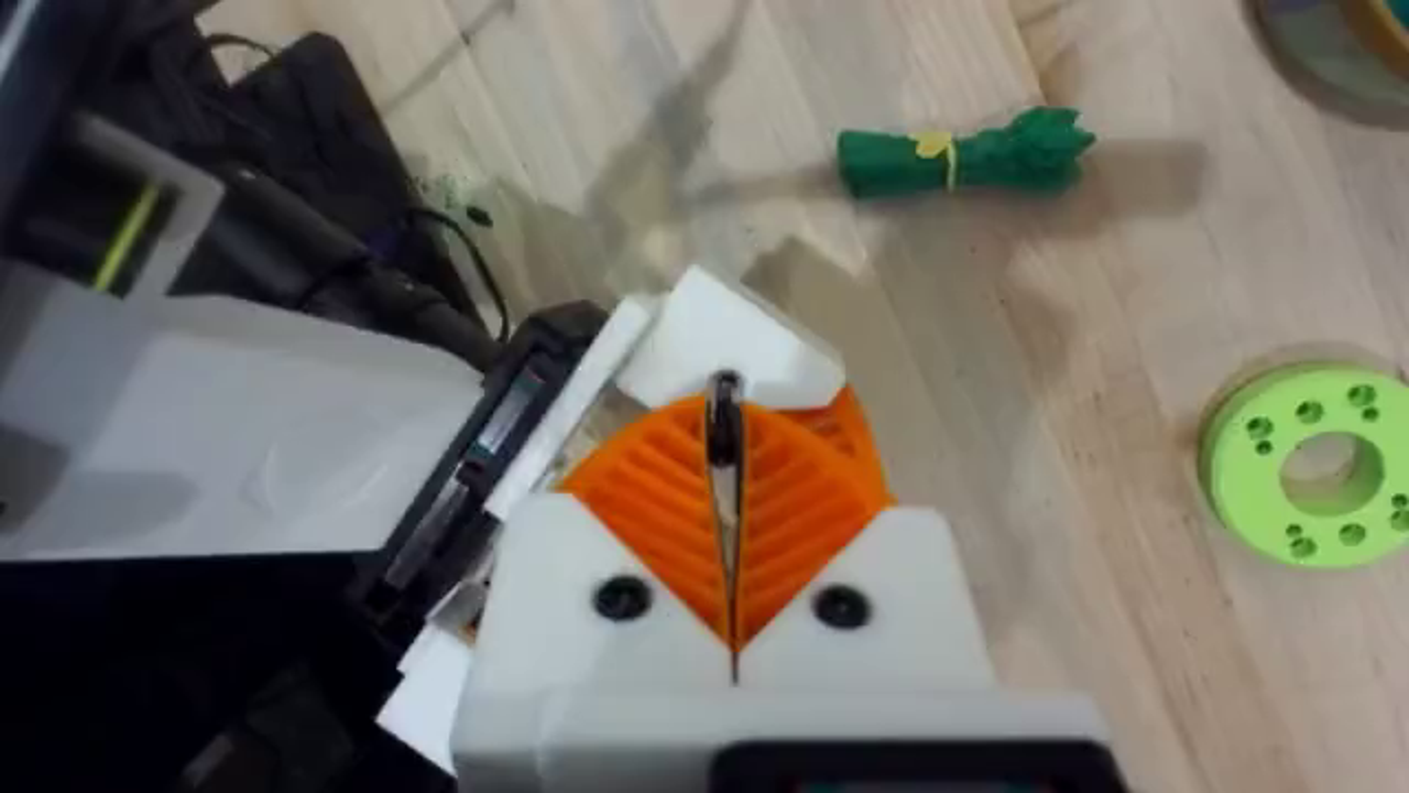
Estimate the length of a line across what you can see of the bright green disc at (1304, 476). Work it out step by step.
True size ≈ 8.7 cm
Edges: (1304, 364), (1304, 565)
Size in pixels = 565 - 364 = 201 px
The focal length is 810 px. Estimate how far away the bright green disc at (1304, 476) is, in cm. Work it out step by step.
Distance from the camera = focal length × true size / size in pixels = 810 × 8.7 / 201 = 35.1 cm
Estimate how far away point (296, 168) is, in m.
0.41
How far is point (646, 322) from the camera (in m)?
0.21
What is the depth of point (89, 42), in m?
0.10
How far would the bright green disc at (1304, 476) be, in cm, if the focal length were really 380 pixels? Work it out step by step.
Distance from the camera = focal length × true size / size in pixels = 380 × 8.7 / 201 = 16.4 cm
